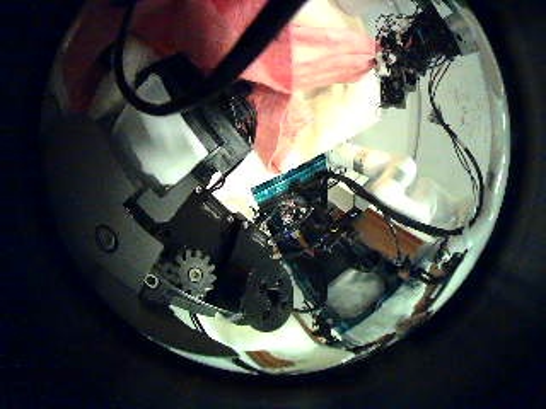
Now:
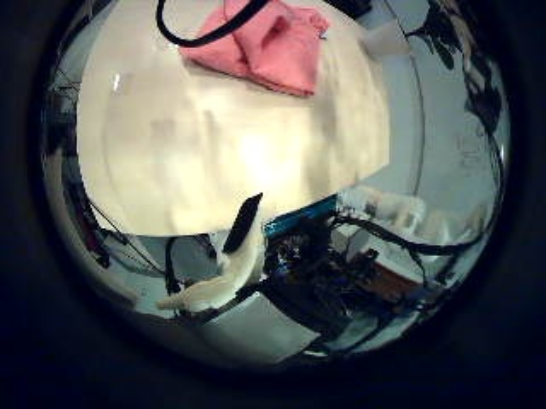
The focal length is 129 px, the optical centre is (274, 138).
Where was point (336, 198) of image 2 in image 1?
[326, 158]
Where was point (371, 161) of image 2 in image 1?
[358, 118]
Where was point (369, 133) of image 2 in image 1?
[351, 91]
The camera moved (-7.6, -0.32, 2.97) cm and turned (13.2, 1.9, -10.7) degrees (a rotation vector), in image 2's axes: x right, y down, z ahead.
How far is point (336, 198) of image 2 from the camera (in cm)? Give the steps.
In image 1: (326, 158)
Lens distortion: too large to triangulate
Depth by eye ≈ 44.7 cm
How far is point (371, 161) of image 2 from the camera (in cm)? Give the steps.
In image 1: (358, 118)
Lens distortion: too large to triangulate
Depth by eye ≈ 47.1 cm
